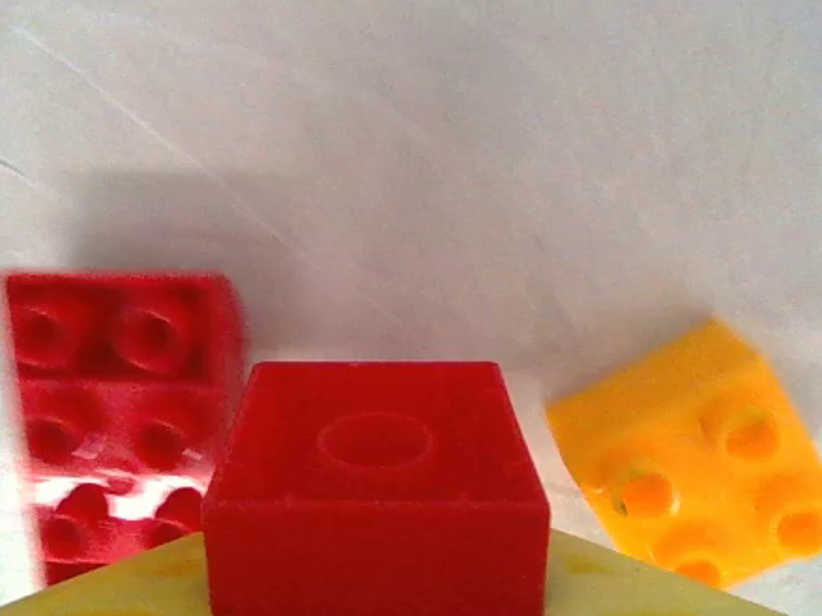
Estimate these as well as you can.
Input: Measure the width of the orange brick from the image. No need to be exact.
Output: 3cm
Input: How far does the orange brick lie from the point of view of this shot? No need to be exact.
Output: 10cm
